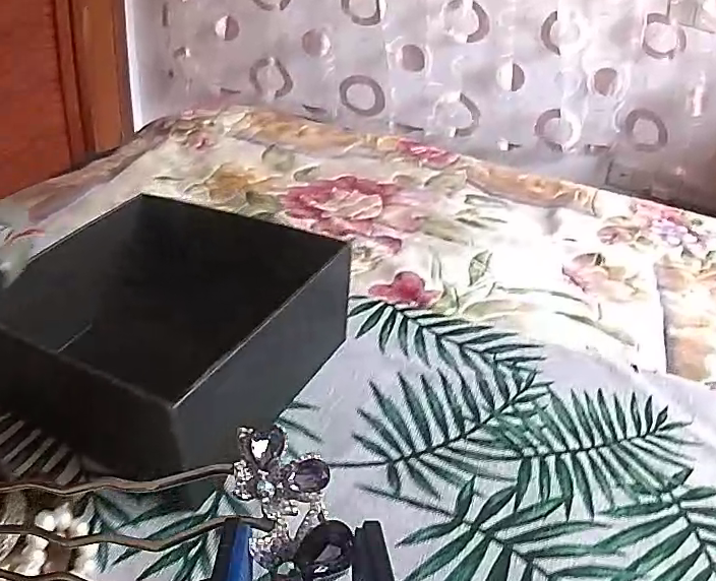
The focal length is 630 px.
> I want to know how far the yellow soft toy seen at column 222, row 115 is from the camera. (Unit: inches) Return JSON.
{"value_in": null}
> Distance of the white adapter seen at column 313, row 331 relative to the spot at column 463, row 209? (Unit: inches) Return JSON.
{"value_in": null}
> Depth to the cloth seen at column 560, row 515, please. (Unit: inches) Return JSON.
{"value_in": 8.9}
> Where in the image do you see the box, and how far from the camera (in inches)? Return JSON.
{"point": [174, 322], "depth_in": 12.1}
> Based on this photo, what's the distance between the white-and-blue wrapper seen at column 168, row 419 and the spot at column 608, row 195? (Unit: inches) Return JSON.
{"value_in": null}
